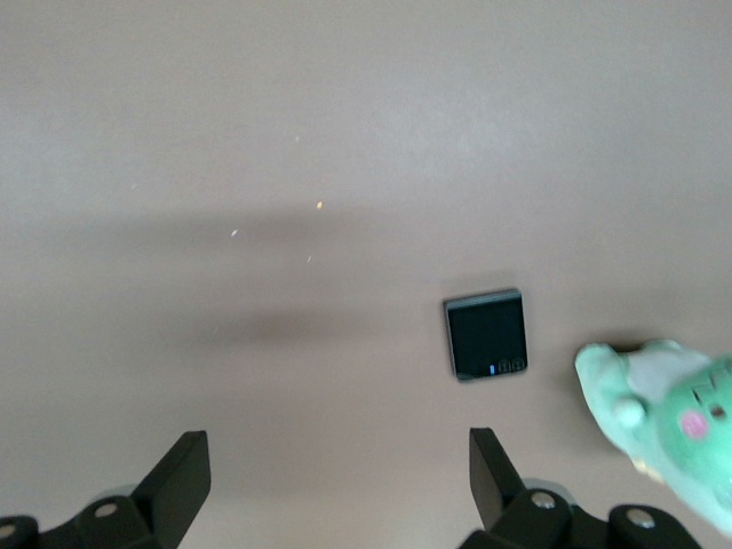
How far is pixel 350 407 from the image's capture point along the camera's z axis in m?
0.45

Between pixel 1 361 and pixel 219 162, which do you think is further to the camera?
pixel 1 361

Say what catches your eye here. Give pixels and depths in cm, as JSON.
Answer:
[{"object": "mint-green plush toy", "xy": [669, 429], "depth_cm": 31.4}]

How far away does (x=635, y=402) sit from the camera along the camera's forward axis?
349mm

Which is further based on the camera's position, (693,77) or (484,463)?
(693,77)

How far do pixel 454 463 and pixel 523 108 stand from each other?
1.172ft

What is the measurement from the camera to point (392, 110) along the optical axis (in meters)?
0.39

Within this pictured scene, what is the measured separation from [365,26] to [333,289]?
9.12 inches

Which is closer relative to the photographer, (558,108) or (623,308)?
(558,108)

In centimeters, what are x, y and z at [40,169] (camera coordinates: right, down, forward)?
(-29.5, -9.6, 39.5)

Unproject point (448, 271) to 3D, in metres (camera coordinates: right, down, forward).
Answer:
(0.076, -0.004, 0.420)

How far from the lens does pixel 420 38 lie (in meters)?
0.37

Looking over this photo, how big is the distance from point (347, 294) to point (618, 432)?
265mm

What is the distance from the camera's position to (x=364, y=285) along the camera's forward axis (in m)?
0.42

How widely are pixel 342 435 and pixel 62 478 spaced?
30.1 cm

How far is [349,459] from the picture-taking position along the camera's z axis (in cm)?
46.2

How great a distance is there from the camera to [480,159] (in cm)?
39.7

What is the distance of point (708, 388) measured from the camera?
0.30m
